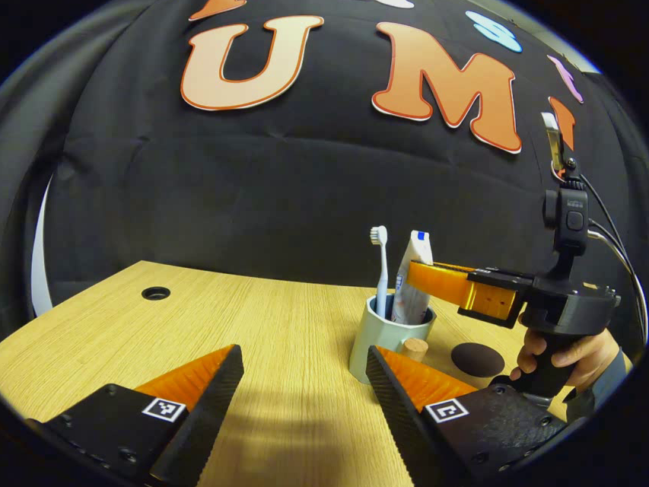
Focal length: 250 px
Measured point to point, pixel (287, 93) and the white toothpaste tube seen at (408, 293) are 0.450 m apart.
In the real scene, the dark round coaster seen at (478, 359) and the pale cup seen at (370, 338) are separated by 0.219 m, point to point.
The actual distance between the wooden desk seen at (271, 325) and pixel (164, 214) is close to 0.368 m.
The camera sees the white toothpaste tube seen at (408, 293) at a depth of 0.237 m.
Measured point to point, pixel (252, 302) and pixel (318, 364) are 0.193 m apart.
